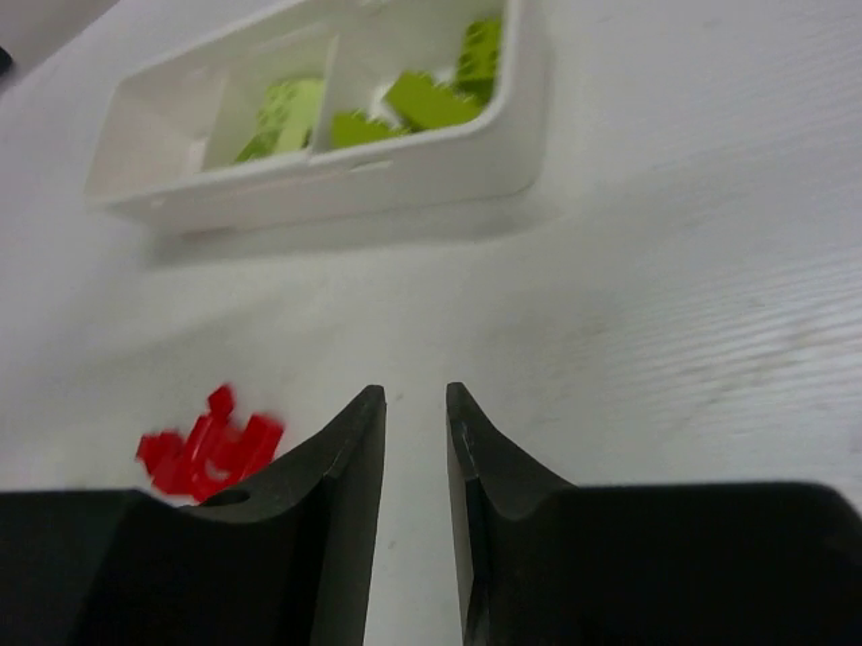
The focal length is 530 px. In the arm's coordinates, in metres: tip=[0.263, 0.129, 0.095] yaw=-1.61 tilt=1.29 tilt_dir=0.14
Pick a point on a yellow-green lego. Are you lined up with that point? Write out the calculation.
Yellow-green lego: pixel (480, 50)
Going straight down, the gripper lands at: (522, 433)
Gap right in the image ≈ 0.003 m
Gap up in the image ≈ 0.171 m
Image right, in the arm's axes = (cos(yaw), sin(yaw)) = (cos(-1.61), sin(-1.61)) = (-0.039, -0.999)
Image up, in the arm's axes = (-sin(yaw), cos(yaw)) = (0.999, -0.039)
Move = gap right · image right + gap up · image up = 0.003 · (-0.039, -0.999) + 0.171 · (0.999, -0.039) = (0.171, -0.010) m
Target = tip + move = (0.263, 0.129) + (0.171, -0.010) = (0.434, 0.119) m
Length of the move = √(0.171² + (-0.010)²) = 0.171 m
Lined up (within 0.02 m)? 0.171 ≥ 0.02, so no
